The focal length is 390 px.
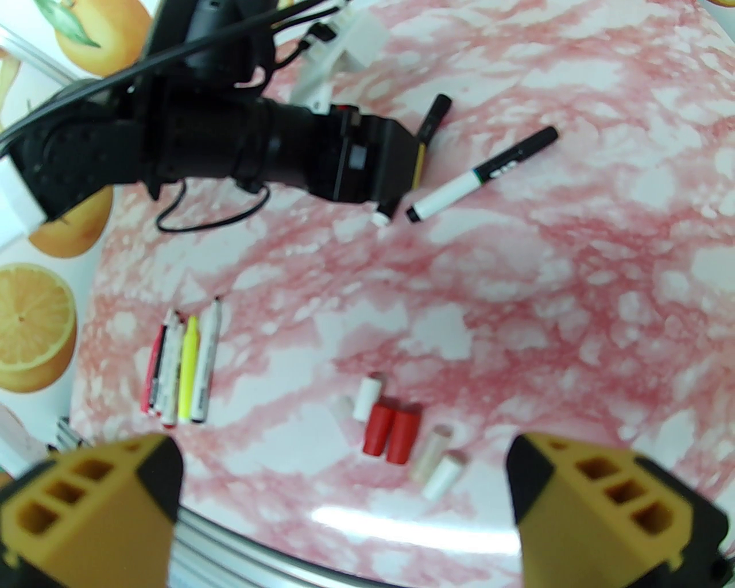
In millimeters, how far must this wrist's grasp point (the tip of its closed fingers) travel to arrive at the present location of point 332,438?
207

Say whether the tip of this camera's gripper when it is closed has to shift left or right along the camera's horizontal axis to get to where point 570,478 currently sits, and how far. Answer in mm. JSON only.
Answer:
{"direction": "right", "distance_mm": 46}

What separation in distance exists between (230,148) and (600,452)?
0.220 m

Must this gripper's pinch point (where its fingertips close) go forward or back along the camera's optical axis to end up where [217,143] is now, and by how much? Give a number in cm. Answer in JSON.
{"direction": "forward", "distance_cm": 11.0}

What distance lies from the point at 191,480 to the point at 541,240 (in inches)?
15.82

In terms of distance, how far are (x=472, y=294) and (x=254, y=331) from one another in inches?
8.18

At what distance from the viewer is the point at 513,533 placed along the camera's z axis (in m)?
0.187

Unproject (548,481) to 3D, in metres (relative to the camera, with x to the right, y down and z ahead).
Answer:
(0.047, 0.048, 0.070)

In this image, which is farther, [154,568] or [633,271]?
[633,271]

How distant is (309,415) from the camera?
0.979ft

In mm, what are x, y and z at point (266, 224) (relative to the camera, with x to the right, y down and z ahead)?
(-85, -57, 404)

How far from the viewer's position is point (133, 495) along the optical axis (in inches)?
2.55

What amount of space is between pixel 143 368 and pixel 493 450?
432 mm

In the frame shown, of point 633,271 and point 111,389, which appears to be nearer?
point 633,271

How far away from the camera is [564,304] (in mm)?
226

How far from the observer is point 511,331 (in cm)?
24.0

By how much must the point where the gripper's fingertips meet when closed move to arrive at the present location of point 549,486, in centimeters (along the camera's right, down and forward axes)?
(4.5, 0.0, -2.1)

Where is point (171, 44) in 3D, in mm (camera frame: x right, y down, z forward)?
(-90, -120, 154)

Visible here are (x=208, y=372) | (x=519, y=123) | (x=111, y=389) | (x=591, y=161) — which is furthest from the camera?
(x=111, y=389)

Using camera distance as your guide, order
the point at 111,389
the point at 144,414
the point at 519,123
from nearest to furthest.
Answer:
1. the point at 519,123
2. the point at 144,414
3. the point at 111,389

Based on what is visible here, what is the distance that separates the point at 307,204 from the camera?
1.250 ft

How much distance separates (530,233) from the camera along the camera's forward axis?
0.833ft

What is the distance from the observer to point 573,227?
0.237 meters

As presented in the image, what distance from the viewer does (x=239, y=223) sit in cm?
43.0

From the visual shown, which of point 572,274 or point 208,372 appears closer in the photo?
point 572,274

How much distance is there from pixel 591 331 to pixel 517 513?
0.174 meters

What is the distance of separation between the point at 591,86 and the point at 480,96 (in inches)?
4.44
